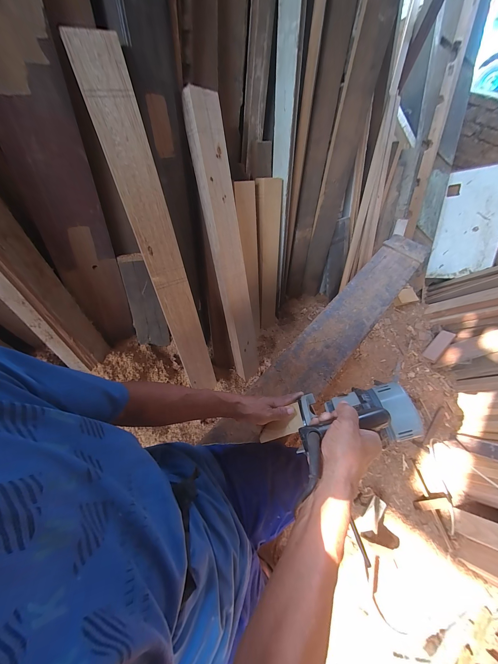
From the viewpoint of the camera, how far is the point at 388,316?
1609 millimetres

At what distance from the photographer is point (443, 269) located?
1701mm

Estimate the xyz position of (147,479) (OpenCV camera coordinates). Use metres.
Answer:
(-0.143, 0.209, 0.331)

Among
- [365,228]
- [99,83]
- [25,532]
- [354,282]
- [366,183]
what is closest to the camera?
[25,532]

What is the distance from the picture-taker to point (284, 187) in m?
1.05

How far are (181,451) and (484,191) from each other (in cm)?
211.6

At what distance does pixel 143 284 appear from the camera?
78.8 centimetres

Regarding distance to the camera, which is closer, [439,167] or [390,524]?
[390,524]

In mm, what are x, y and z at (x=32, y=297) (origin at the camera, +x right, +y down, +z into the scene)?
(-547, -87, 592)

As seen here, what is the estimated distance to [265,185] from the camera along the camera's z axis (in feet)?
3.24

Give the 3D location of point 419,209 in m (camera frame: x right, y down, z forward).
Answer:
(1.104, -0.789, 1.513)

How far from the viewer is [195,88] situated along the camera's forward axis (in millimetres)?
635

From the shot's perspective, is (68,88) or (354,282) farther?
(354,282)

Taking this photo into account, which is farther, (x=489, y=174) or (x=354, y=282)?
(x=489, y=174)

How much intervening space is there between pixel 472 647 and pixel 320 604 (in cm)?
135.7

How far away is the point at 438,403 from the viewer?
1.37 metres

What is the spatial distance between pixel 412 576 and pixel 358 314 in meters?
1.12

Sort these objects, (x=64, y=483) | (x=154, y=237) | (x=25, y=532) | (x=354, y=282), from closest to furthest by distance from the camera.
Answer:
(x=25, y=532) < (x=64, y=483) < (x=154, y=237) < (x=354, y=282)

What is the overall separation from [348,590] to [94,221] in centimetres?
160.7

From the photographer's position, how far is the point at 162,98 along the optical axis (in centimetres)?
57.0

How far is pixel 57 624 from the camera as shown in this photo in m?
0.17

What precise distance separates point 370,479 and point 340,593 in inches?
17.57

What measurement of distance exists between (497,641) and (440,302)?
5.271ft
